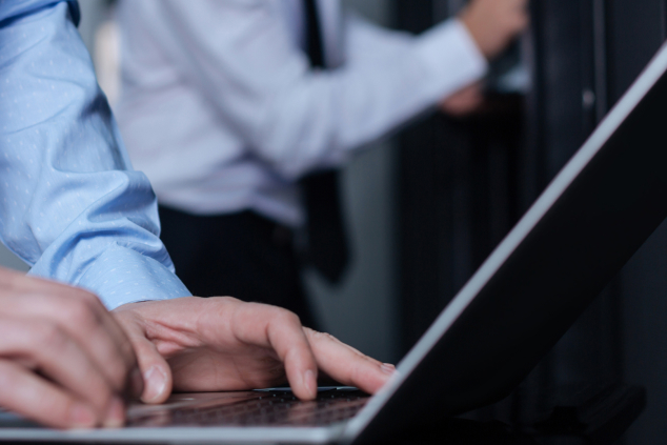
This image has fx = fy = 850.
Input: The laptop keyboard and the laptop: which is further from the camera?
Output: the laptop keyboard
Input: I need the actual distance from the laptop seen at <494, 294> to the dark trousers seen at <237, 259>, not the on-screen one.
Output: about 114 cm
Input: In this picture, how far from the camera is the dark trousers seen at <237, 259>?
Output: about 146 cm
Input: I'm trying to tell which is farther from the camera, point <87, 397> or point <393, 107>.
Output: point <393, 107>
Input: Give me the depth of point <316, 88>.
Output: about 148 cm
